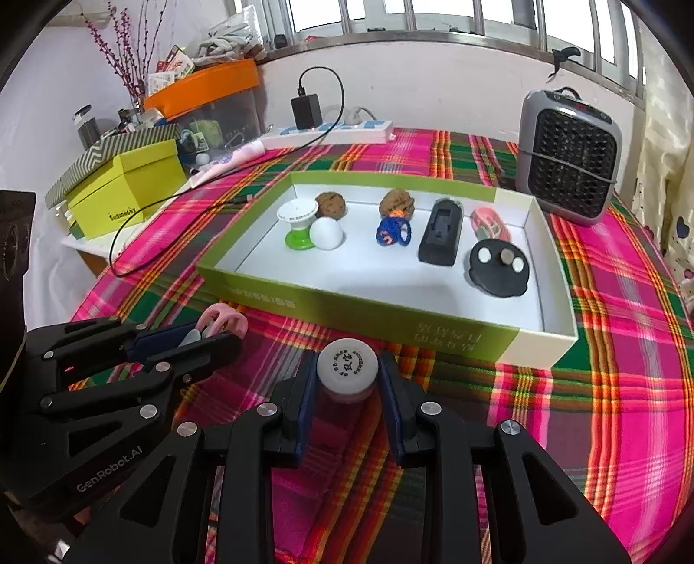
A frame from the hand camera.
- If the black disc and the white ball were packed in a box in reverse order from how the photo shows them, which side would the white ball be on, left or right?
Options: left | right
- right
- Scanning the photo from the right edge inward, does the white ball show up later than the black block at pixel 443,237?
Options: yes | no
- yes
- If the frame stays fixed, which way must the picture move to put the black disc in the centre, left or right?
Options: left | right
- left
